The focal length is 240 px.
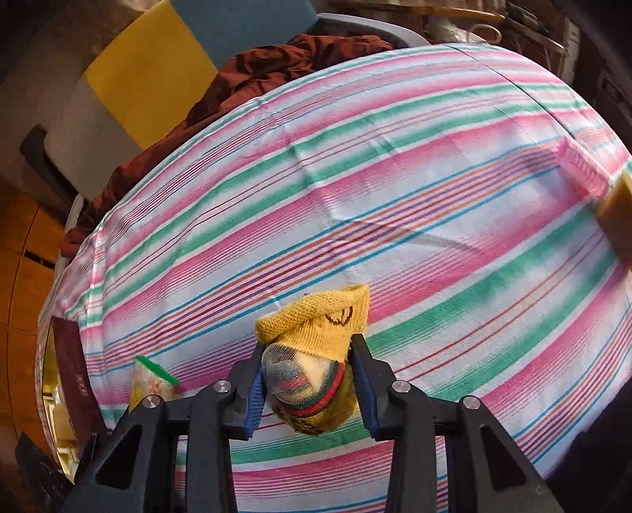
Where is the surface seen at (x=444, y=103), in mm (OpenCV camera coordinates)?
(139, -178, 175)

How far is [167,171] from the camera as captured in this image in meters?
0.27

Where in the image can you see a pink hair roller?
[581, 170]

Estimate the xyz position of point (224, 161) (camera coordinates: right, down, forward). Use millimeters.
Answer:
(-96, -126, 235)

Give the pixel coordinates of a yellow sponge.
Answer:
(618,213)

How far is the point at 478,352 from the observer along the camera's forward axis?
11.1 centimetres

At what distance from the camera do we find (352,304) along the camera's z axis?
0.359ft

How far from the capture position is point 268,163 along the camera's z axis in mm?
211

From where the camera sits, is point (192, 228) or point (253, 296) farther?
point (192, 228)

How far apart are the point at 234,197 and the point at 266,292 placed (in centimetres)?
10.2

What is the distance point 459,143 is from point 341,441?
243 mm

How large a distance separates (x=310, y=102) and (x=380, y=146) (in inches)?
4.68

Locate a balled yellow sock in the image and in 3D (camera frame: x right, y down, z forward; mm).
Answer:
(312,336), at (1, 24, 96)

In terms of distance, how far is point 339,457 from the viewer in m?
0.12

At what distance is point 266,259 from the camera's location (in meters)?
0.18

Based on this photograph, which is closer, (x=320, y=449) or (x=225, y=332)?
(x=320, y=449)

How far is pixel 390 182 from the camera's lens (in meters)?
0.17

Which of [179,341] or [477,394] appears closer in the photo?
[477,394]

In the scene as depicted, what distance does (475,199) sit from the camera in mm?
141

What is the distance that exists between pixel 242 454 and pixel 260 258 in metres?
0.15
